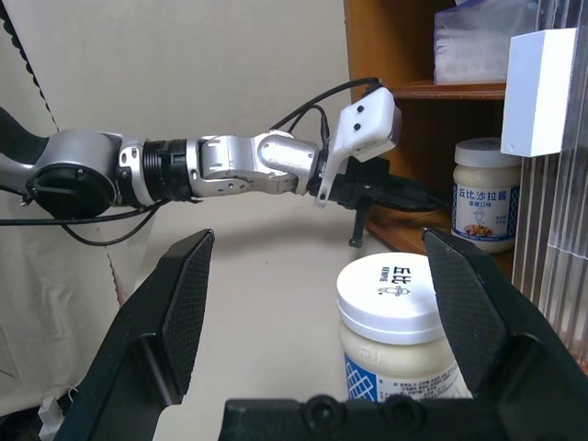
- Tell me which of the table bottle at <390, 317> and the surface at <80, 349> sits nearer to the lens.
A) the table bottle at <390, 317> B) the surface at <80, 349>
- A
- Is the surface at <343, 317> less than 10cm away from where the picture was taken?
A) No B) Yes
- A
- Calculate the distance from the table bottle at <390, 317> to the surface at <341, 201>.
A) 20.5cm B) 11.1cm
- A
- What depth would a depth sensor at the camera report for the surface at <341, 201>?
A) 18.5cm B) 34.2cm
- B
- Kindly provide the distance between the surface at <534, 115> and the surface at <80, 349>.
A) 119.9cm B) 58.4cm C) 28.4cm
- A
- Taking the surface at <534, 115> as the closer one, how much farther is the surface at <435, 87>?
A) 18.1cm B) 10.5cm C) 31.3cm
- B
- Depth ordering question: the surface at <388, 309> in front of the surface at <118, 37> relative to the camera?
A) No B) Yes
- B
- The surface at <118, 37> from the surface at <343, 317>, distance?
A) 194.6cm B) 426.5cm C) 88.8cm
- C
